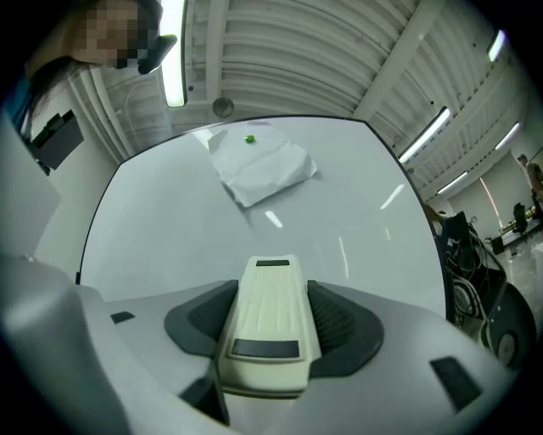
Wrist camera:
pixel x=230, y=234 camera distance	207 mm
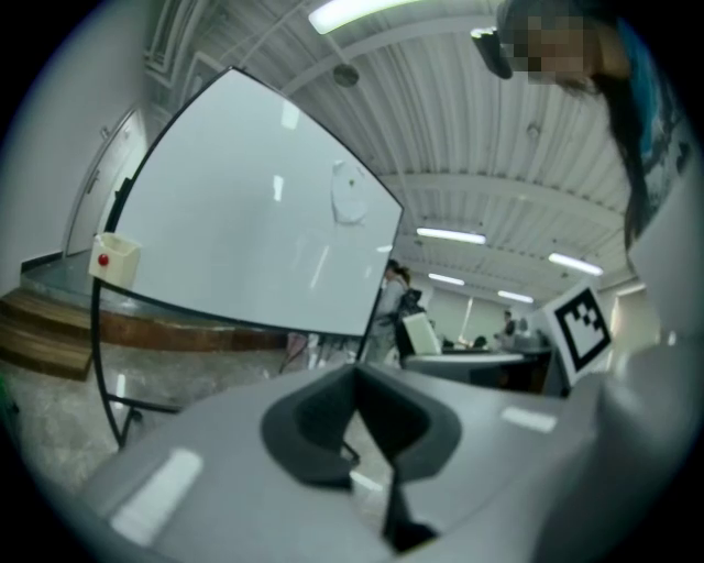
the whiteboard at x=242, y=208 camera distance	466 mm
